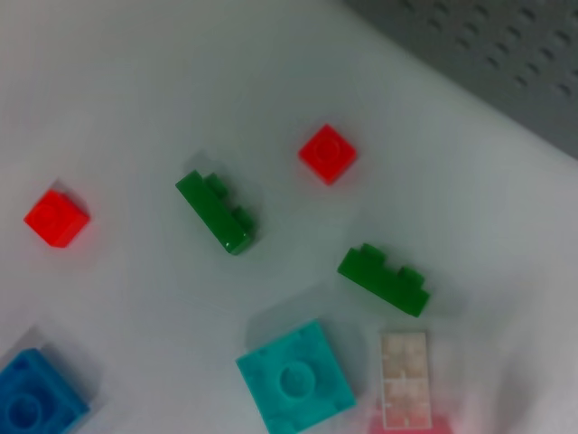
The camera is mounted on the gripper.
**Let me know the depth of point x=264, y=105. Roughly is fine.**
21 centimetres

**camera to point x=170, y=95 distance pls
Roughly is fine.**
21 centimetres

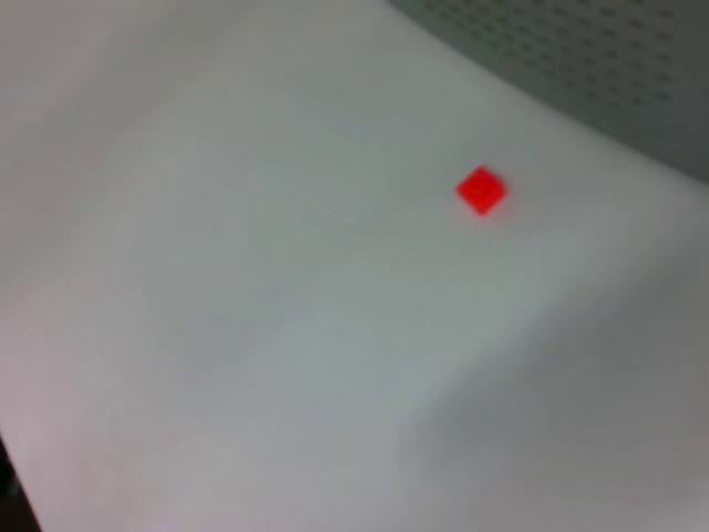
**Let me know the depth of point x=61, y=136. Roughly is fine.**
45 centimetres

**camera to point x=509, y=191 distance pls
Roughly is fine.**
31 centimetres

